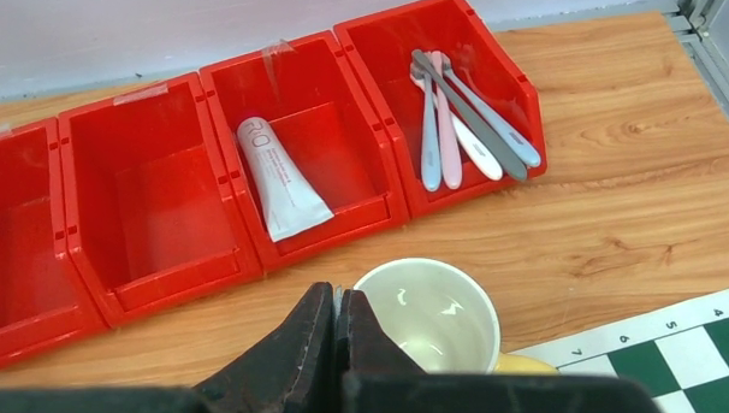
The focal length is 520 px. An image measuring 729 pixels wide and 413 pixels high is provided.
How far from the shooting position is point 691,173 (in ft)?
1.46

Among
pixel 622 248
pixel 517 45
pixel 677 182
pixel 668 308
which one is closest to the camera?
pixel 668 308

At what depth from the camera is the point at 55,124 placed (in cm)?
41.8

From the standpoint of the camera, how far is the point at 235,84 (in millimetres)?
454

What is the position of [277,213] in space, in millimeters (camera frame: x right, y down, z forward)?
(-67, 6, 394)

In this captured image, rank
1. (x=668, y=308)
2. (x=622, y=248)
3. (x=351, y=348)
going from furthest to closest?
1. (x=622, y=248)
2. (x=668, y=308)
3. (x=351, y=348)

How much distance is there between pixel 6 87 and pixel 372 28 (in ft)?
1.36

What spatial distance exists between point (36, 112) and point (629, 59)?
613 mm

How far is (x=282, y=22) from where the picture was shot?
0.55 metres

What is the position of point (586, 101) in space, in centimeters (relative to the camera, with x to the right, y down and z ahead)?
(21.0, -9.9, 49.7)

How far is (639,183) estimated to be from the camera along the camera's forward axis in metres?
0.44

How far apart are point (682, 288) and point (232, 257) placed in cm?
34.1

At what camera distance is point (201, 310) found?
16.03 inches

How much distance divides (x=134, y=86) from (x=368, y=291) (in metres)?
0.43

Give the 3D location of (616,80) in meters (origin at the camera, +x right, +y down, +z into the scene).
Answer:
(0.244, -0.122, 0.509)

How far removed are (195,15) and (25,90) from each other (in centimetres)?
22.2

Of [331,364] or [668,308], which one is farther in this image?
[668,308]

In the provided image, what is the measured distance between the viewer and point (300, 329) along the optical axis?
0.10m

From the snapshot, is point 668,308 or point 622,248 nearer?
point 668,308

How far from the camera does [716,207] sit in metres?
0.42

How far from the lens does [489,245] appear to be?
42.1cm

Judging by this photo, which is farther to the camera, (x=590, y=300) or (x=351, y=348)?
(x=590, y=300)

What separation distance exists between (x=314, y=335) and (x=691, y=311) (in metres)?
0.38
